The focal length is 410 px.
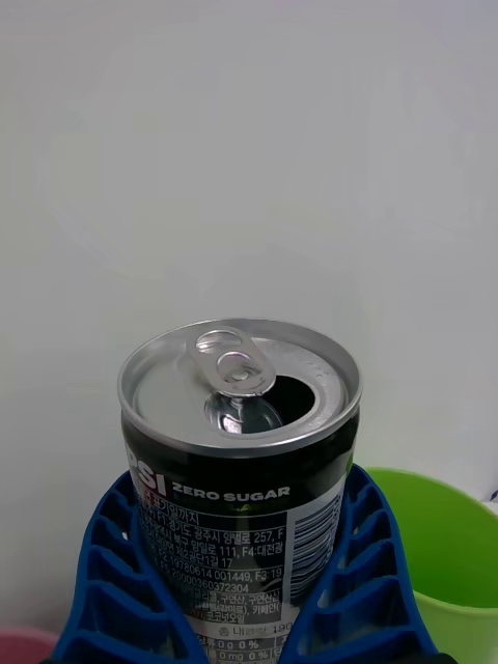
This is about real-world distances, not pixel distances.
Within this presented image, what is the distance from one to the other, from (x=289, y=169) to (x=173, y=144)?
0.288 feet

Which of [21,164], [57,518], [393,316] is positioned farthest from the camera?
[393,316]

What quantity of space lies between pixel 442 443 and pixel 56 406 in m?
0.51

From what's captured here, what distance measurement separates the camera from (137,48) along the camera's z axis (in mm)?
207

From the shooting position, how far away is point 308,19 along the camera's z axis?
261mm

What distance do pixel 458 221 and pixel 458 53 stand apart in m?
0.15

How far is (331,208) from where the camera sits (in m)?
0.31

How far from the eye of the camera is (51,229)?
0.20 m

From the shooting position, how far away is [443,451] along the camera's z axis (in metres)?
0.56

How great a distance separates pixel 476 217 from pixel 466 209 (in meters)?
0.03

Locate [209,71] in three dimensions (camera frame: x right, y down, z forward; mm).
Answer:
(-22, -151, 232)

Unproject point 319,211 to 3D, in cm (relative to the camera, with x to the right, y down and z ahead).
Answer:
(5.4, -9.2, 30.6)

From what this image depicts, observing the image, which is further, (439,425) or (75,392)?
(439,425)

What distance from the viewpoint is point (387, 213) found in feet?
1.15

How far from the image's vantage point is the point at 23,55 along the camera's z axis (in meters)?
0.18

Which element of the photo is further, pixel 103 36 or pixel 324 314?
pixel 324 314

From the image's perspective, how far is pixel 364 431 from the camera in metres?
0.42

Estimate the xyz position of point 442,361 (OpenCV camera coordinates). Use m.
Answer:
(0.231, 0.032, 0.481)

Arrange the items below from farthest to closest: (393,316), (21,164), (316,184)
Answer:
(393,316) > (316,184) > (21,164)

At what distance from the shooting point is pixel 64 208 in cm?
20.6

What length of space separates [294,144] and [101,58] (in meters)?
0.13

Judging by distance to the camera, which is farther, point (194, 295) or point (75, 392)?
point (194, 295)

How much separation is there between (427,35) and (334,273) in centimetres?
20.5
